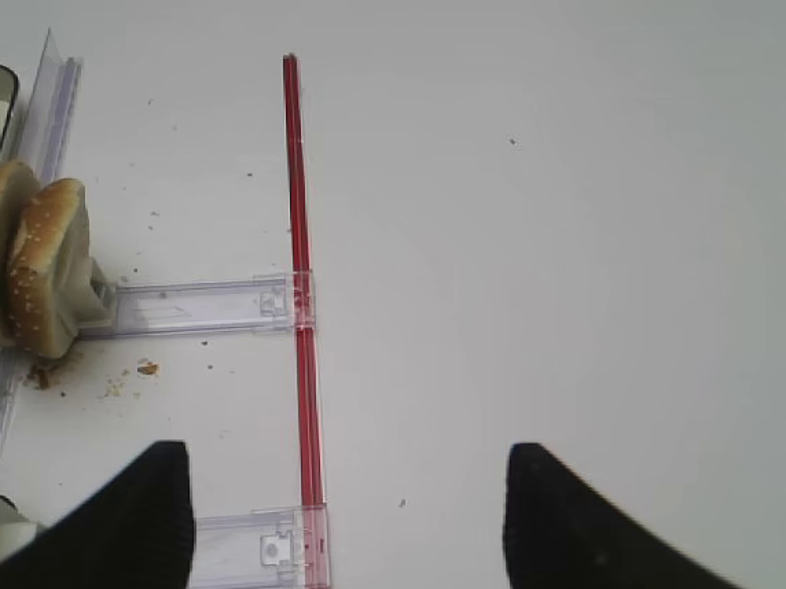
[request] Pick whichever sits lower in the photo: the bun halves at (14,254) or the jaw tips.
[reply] The jaw tips
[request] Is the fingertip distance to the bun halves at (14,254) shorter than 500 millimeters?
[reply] Yes
